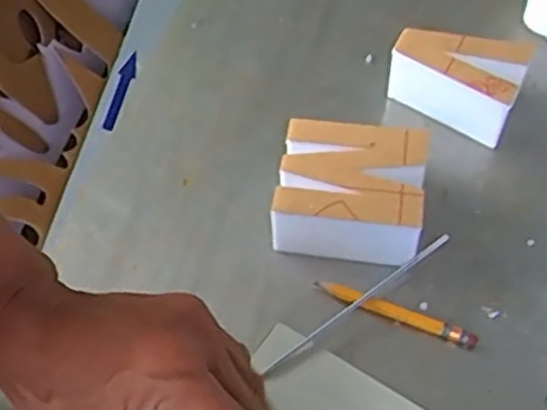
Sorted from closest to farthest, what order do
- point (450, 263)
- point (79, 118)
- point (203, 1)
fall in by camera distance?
1. point (450, 263)
2. point (203, 1)
3. point (79, 118)

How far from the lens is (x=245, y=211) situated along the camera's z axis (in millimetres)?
472

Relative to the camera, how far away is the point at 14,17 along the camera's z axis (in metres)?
1.406

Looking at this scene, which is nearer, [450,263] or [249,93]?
[450,263]

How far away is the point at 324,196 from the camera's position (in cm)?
42.3

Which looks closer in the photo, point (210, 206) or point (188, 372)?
point (188, 372)

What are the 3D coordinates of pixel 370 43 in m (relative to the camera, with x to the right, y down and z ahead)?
(0.070, -0.117, 0.543)

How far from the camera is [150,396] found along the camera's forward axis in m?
0.290

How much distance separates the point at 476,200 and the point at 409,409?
0.149m

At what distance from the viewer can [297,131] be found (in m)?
0.451

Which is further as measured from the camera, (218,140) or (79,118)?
(79,118)

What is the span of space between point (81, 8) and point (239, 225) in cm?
122.3

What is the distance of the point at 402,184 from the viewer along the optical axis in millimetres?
426

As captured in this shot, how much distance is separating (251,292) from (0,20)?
3.707 ft

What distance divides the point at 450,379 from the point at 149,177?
22.5cm

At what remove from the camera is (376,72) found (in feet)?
1.789

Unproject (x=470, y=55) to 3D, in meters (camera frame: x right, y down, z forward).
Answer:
(0.127, -0.096, 0.489)

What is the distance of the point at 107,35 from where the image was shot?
1593 mm

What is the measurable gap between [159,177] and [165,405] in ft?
0.730

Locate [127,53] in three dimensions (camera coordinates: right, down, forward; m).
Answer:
(-0.316, -0.329, 1.613)

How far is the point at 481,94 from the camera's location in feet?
1.539

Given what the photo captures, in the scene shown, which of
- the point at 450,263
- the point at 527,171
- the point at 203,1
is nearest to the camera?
the point at 450,263

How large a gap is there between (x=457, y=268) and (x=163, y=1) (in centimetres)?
141.4
